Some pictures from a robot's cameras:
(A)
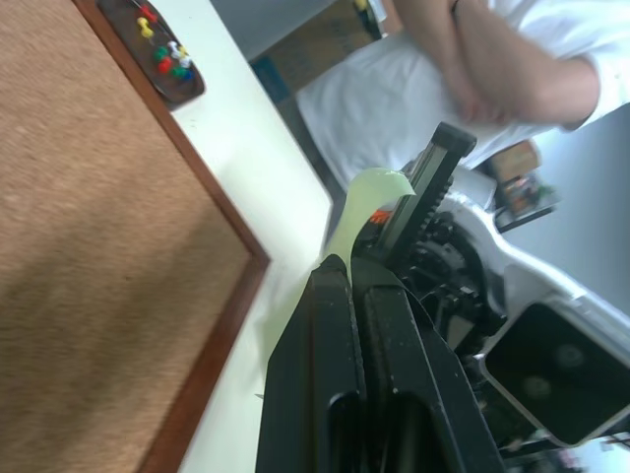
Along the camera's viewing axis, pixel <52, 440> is 13 cm out.
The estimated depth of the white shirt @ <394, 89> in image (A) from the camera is 77 cm.
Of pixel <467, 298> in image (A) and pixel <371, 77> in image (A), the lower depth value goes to pixel <467, 298> in image (A).
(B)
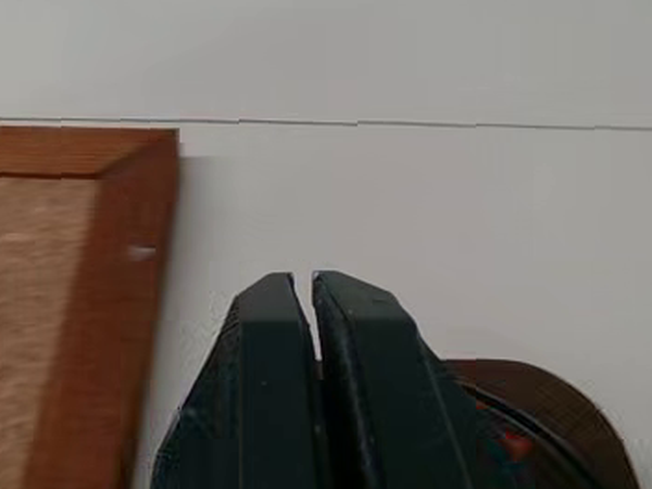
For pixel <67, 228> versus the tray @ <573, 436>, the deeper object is pixel <67, 228>.
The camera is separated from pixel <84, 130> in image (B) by 18 cm.
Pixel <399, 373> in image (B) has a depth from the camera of 7 cm.
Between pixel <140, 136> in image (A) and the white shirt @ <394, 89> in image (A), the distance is 63 cm.
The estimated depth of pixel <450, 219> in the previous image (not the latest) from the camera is 15 cm.
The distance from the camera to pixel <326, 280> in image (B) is 9 cm.
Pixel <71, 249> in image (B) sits 16 cm from the camera.
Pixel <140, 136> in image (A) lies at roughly 25 cm from the camera.
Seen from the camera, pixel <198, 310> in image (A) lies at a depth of 23 cm.
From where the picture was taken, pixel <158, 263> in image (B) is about 16 cm away.
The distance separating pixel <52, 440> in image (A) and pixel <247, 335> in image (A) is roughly 13 cm.
